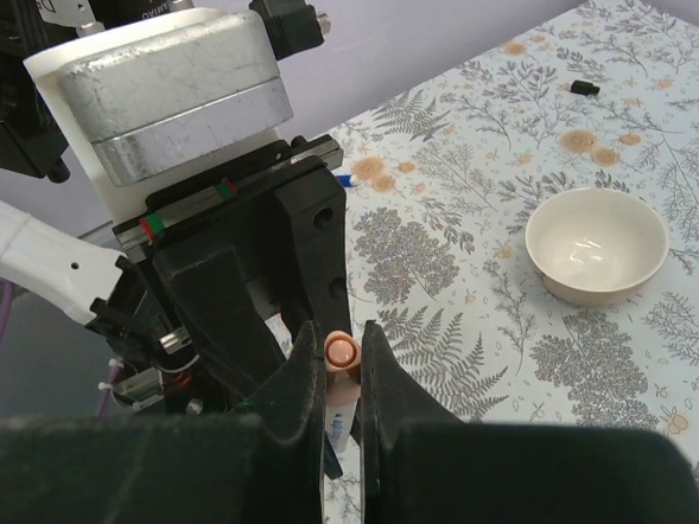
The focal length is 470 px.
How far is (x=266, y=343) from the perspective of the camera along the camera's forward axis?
0.165m

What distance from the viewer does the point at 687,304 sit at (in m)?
0.418

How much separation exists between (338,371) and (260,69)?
0.240 ft

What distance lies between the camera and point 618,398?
1.275 feet

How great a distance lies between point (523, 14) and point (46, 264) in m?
0.749

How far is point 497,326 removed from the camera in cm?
45.7

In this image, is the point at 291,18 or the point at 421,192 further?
the point at 421,192

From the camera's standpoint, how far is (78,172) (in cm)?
67.2

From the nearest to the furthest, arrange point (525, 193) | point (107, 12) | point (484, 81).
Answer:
point (107, 12)
point (525, 193)
point (484, 81)

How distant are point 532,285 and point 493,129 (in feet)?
0.803

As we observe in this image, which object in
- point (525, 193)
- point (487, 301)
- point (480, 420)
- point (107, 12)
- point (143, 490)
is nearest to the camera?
point (143, 490)

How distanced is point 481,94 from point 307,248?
0.595m

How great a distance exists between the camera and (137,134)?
8.8cm

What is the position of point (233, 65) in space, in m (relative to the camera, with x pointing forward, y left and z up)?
(0.095, 0.023, 0.040)

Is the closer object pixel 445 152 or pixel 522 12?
pixel 445 152

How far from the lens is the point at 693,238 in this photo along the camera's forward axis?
1.482 feet

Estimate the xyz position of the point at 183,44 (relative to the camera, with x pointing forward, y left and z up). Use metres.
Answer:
(0.089, 0.032, 0.041)

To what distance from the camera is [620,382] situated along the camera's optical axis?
15.58 inches

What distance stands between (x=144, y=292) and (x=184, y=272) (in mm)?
341

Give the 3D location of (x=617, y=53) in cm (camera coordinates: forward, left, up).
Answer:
(63.4, -36.5, 28.4)

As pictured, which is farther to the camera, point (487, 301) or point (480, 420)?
point (487, 301)

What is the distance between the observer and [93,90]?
84 mm

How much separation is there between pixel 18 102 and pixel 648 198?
544mm
